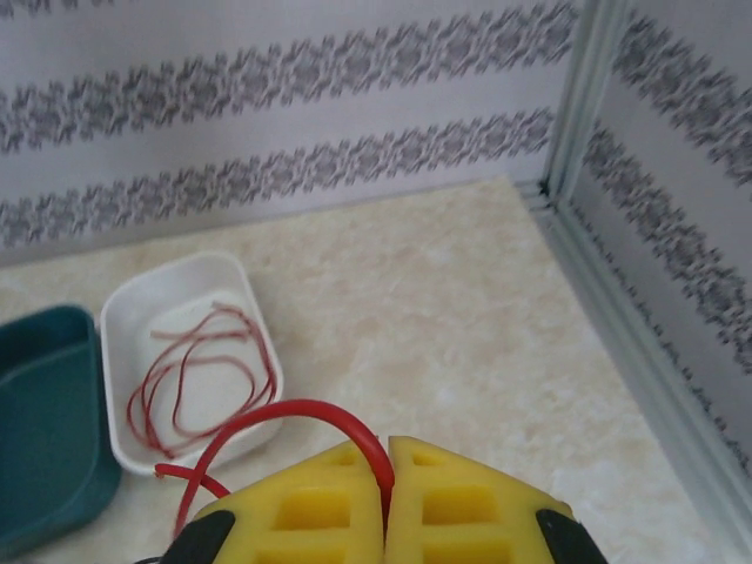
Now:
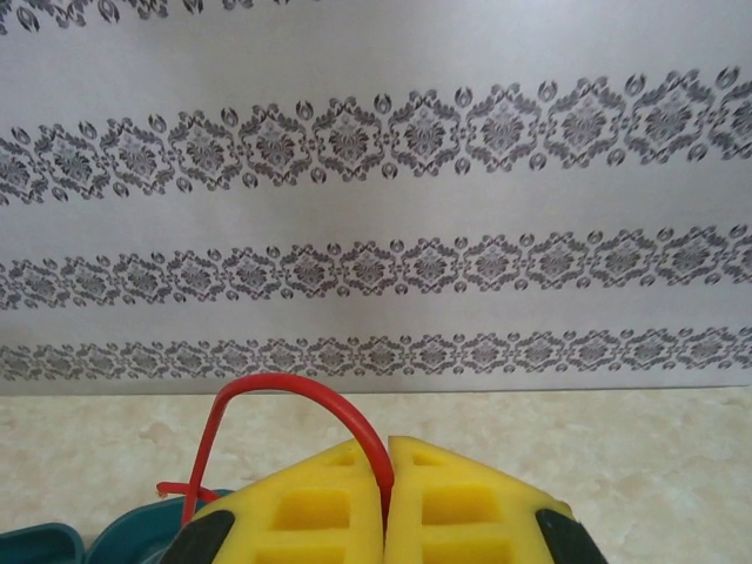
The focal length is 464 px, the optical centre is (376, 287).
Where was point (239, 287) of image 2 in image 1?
[37, 132]
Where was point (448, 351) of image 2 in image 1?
[252, 177]
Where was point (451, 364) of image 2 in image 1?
[258, 190]
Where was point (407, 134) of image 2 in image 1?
out of view
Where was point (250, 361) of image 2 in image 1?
[78, 215]
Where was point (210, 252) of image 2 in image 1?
out of view
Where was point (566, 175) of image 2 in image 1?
out of view
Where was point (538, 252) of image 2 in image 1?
[288, 62]
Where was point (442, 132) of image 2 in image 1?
out of view
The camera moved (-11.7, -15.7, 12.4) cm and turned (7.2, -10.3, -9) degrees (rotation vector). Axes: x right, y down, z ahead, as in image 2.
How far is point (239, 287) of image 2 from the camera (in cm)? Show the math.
Same point in image 1: (37, 132)
Lens distortion: small
With the camera's turn undone = (37, 132) rotated by (-7.2, 10.3, 9) degrees = (180, 168)
Parallax in y = 168 − 287 = -119 px
Pixels from centre = 168 − 287 = -119 px
Depth = (focal length × move down − pixels from centre × move ahead) ÷ parallax = (464 × (-15.7) − (-119) × 12.4) ÷ (-119) = (-7284.8 − (-1475.6)) ÷ (-119) = -5809.2 ÷ (-119) = 48.8 cm
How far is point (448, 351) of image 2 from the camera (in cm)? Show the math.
Same point in image 1: (252, 177)
Lens distortion: small
With the camera's turn undone = (252, 177) rotated by (-7.2, 10.3, 9) degrees = (353, 229)
Parallax in y = 229 − 351 = -122 px
Pixels from centre = 229 − 287 = -58 px
Depth = (focal length × move down − pixels from centre × move ahead) ÷ parallax = (464 × (-15.7) − (-58) × 12.4) ÷ (-122) = (-7284.8 − (-719.2)) ÷ (-122) = -6565.6 ÷ (-122) = 53.8 cm
